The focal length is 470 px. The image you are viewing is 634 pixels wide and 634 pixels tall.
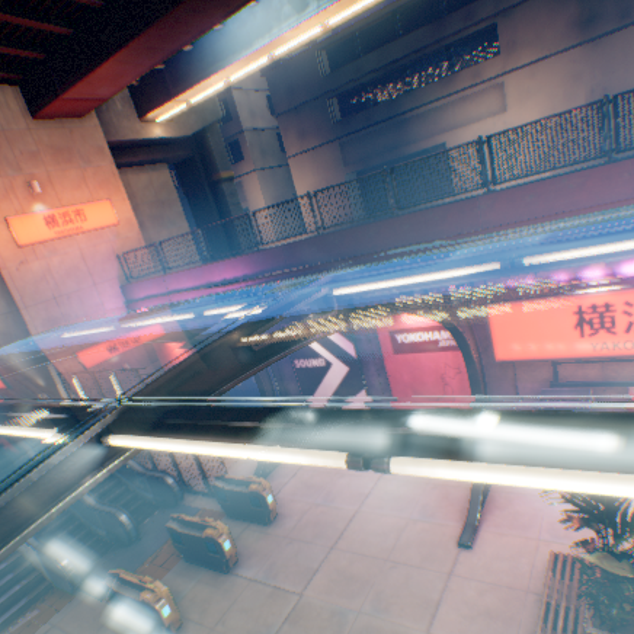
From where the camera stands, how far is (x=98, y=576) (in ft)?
40.7

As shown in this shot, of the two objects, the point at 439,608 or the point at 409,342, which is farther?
the point at 409,342

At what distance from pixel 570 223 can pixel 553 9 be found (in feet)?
84.7

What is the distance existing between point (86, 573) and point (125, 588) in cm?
368

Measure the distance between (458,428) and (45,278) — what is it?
62.5 feet

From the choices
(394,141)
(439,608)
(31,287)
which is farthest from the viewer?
(394,141)

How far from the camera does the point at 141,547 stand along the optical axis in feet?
43.4

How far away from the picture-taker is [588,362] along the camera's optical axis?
11654 millimetres

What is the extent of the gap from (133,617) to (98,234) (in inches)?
587

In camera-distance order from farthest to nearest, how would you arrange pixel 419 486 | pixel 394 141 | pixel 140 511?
pixel 394 141, pixel 140 511, pixel 419 486

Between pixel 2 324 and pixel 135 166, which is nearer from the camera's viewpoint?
pixel 2 324

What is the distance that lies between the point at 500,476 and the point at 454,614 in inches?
346

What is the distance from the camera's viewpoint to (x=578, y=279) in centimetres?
1131

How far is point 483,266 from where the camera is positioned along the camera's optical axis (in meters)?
5.19

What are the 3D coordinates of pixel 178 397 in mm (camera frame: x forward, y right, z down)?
(4103, -1265, 744)

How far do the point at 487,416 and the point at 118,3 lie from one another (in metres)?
16.8

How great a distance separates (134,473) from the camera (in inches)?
615

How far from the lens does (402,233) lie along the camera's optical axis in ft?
42.9

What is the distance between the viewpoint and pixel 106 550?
13.5 m

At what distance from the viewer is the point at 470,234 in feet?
40.0

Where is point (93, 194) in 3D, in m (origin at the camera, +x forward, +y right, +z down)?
(19.70, -9.35, -5.01)

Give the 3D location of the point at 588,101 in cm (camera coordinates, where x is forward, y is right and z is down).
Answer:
(2744, 1459, -1146)

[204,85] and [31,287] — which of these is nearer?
[31,287]
